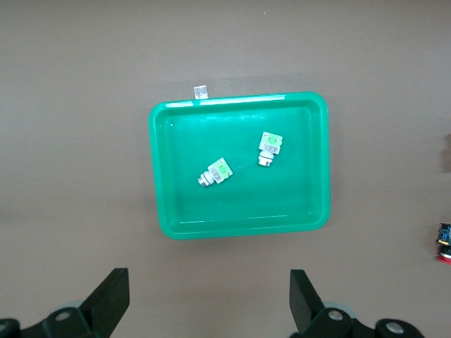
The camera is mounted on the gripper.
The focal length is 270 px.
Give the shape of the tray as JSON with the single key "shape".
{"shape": "rounded rectangle"}

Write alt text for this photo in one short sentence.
A green tray holding two small white objects sits on a plain surface in front of two black gripper fingers.

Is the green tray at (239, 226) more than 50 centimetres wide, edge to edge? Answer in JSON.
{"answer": false}

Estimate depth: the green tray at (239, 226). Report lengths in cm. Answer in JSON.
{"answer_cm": 54.1}

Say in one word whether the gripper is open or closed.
Open

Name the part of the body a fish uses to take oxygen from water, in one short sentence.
A fish uses its gills to take oxygen from water.

